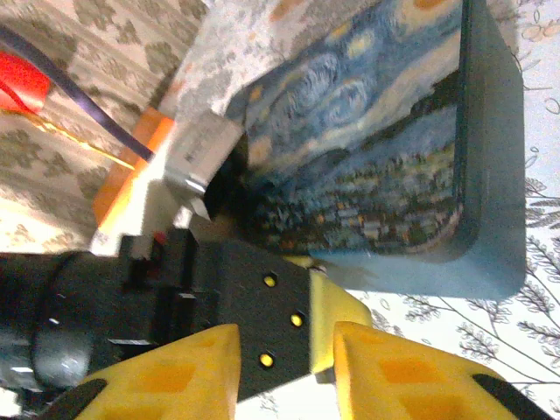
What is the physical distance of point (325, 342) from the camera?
122mm

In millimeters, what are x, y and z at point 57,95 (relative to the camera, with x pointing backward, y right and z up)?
(-599, -399, 202)

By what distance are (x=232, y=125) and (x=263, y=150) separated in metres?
0.03

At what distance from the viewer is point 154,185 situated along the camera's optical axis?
150 mm

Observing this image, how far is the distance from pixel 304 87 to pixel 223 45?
40.1 cm

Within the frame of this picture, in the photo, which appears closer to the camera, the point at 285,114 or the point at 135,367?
the point at 135,367

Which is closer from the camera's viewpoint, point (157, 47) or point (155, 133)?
point (155, 133)

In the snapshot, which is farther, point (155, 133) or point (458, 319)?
point (155, 133)

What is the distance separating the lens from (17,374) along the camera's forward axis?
125mm

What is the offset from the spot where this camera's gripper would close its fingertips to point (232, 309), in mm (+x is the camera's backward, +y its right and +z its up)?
(-28, -19, 0)

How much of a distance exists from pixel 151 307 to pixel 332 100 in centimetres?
11.8

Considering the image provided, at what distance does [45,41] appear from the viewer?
1.888ft

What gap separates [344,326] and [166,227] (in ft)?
0.30

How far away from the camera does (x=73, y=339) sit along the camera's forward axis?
0.12 meters

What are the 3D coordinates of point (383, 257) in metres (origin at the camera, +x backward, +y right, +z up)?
(-0.116, 0.034, -0.016)

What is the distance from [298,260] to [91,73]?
2.172ft

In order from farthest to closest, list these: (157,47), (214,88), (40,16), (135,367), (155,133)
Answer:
1. (157,47)
2. (40,16)
3. (155,133)
4. (214,88)
5. (135,367)

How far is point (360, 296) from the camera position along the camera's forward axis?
8.10 inches

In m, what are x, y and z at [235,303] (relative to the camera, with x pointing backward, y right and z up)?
(-0.122, -0.017, -0.033)

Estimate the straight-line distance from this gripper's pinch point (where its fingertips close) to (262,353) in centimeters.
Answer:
2.9

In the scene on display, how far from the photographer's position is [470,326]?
0.527 ft

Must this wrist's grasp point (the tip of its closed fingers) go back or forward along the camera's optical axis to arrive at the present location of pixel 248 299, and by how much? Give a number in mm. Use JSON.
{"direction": "forward", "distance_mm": 30}

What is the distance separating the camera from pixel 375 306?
0.646 feet

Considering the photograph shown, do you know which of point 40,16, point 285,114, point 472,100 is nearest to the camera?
point 472,100

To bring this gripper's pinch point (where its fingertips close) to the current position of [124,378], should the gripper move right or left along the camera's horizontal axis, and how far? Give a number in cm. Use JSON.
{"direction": "left", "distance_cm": 3.1}

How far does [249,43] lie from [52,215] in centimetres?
48.1

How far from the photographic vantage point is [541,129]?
172 millimetres
